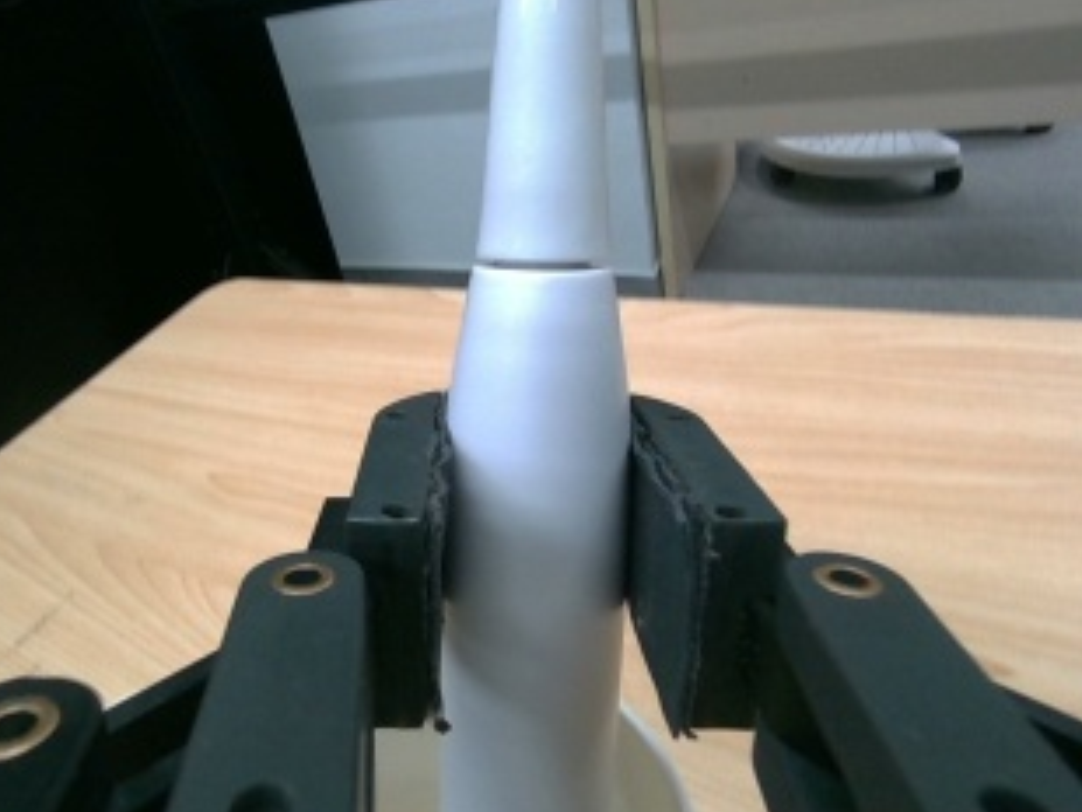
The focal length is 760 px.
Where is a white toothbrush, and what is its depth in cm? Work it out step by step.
Pixel: (533, 446)
Edge pixels: (450, 408), (628, 411)
Apparent size = √((628 − 450)² + (411 − 408)²) = 178 px
True size ≈ 2.2 cm
Depth = focal length × true size ÷ apparent size = 760 × 2.2 ÷ 178 = 9.4 cm
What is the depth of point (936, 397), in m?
0.303
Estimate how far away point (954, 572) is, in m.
0.241
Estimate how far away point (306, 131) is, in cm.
156.9
